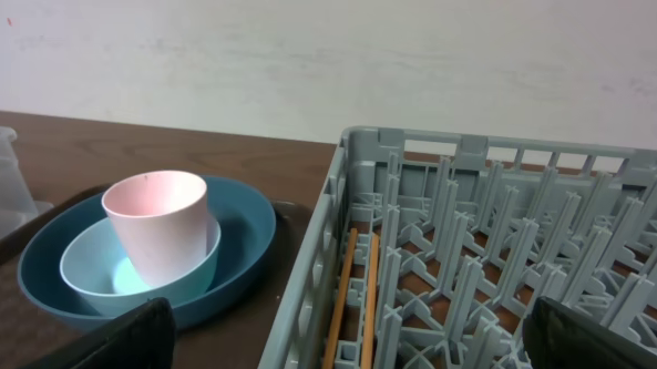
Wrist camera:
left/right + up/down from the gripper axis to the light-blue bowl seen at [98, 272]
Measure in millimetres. left 212 millimetres and down 113 millimetres
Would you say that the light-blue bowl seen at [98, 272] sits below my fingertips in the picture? no
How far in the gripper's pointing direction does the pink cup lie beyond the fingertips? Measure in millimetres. about 211 millimetres
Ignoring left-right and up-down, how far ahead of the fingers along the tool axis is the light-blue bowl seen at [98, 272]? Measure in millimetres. about 177 millimetres
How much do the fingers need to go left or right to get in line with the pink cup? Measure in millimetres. left 168 millimetres
